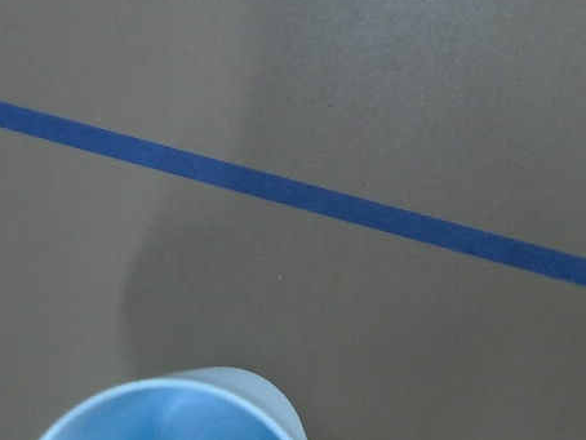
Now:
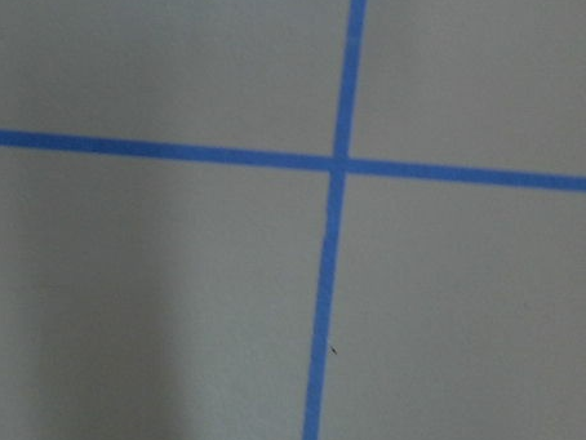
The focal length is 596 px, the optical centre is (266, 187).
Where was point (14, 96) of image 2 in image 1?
[395, 153]
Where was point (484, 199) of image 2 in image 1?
out of view
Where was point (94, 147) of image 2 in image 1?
[507, 256]
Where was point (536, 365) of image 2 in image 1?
out of view
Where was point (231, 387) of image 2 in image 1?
out of view
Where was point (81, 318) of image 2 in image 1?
out of view
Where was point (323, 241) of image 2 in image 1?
out of view
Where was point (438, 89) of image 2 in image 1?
out of view
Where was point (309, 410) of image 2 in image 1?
out of view
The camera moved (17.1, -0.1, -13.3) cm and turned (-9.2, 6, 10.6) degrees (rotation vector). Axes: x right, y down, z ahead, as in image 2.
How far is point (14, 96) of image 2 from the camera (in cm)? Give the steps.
In image 1: (395, 153)
Lens distortion: small
Without the rotation = (395, 153) rotated by (9.2, -6, -10.6) degrees = (316, 39)
Shift in x = 316 − 14 = 302 px
Pixels from centre = 316 − 266 = 50 px
Depth = (focal length × move right − pixels from centre × move ahead) ÷ shift = (596 × 17.1 − 50 × (-13.3)) ÷ 302 = (10191.6 − (-665)) ÷ 302 = 10856.6 ÷ 302 = 35.9 cm
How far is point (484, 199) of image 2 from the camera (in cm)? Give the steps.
In image 1: out of view, so can't triangulate
Depth by eye ≈ 37.9 cm
